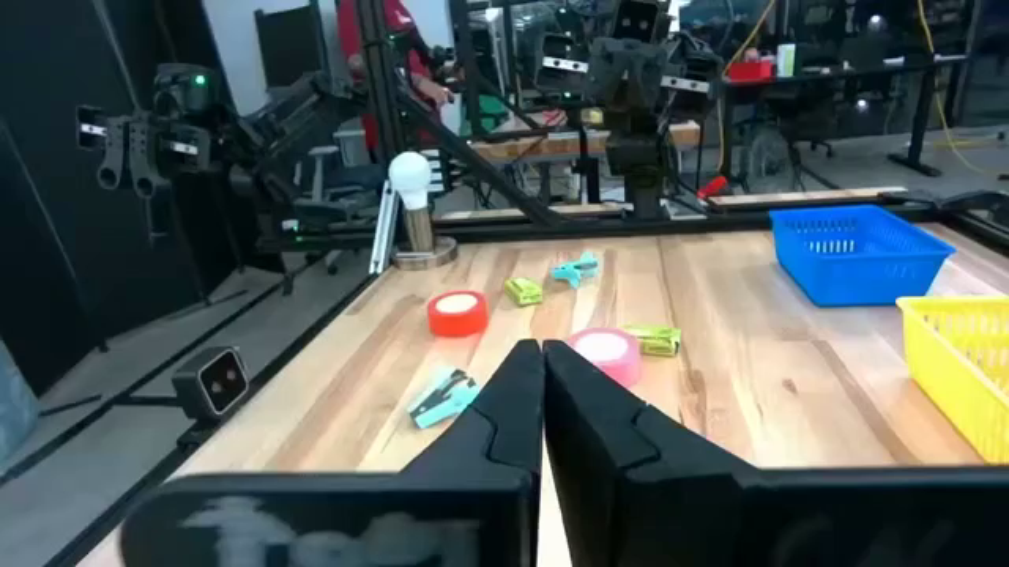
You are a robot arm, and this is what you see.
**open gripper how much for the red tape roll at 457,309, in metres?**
0.061 metres

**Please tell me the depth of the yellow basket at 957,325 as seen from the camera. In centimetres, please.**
36.4 centimetres

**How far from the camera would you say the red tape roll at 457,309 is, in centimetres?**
52.3 centimetres

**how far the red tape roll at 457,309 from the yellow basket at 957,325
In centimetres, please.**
40.5 centimetres

